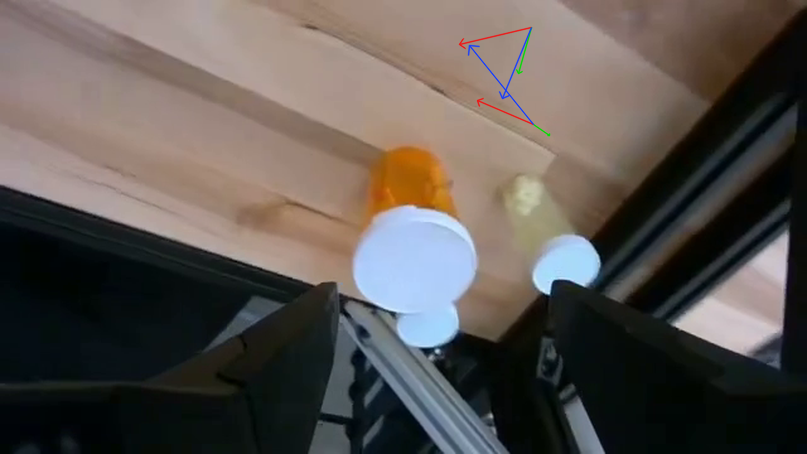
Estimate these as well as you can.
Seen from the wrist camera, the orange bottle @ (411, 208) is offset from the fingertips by 1.1 centimeters left.
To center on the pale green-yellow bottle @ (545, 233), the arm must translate right.
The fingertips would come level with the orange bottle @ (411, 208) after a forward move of 3.7 centimeters.
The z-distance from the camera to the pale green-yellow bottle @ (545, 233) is 17.0 centimeters.
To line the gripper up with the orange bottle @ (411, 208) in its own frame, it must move 1.3 centimeters up.
